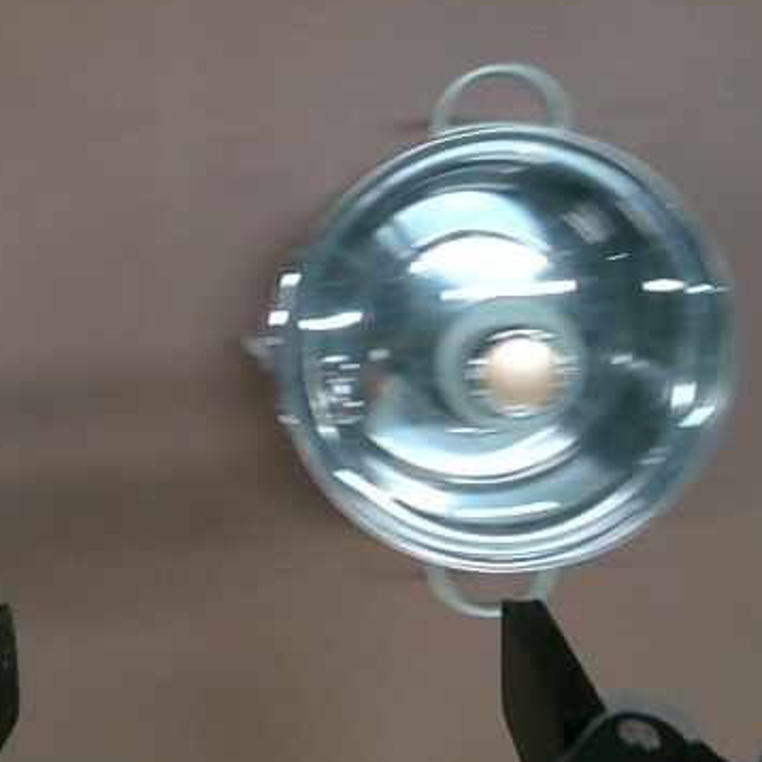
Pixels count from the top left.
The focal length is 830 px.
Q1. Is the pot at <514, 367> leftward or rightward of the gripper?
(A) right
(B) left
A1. A

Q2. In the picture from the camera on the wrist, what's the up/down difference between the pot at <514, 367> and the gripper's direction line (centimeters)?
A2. Up: 0.7cm

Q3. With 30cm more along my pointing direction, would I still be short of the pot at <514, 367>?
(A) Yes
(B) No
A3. B

